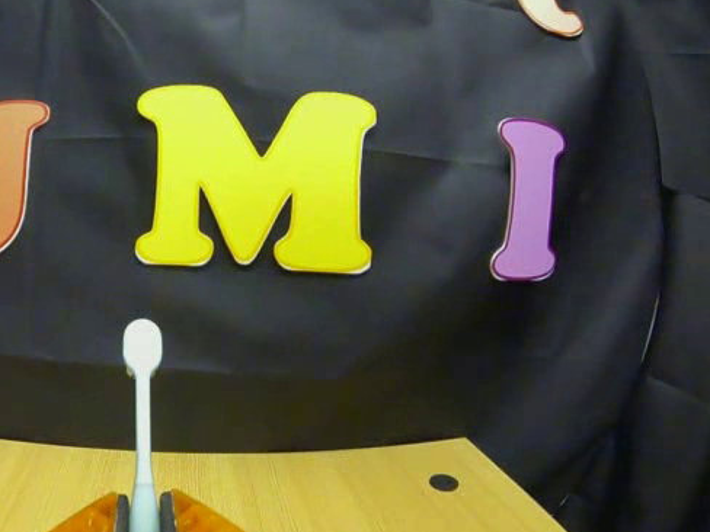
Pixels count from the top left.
depth of the spot at pixel (496, 86) (mm) ... 729
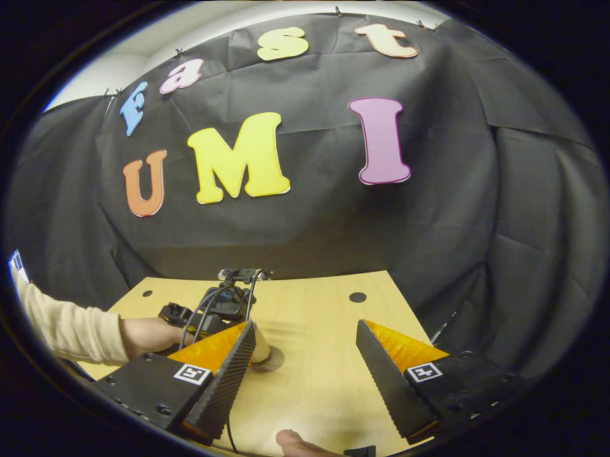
depth of the spot at pixel (389, 192) (mm) ... 576
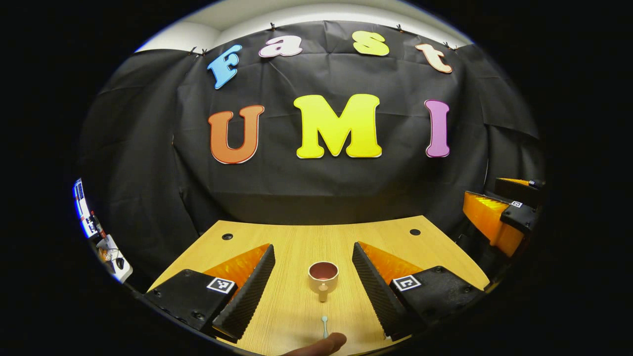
depth of the spot at pixel (419, 247) (mm) ... 422
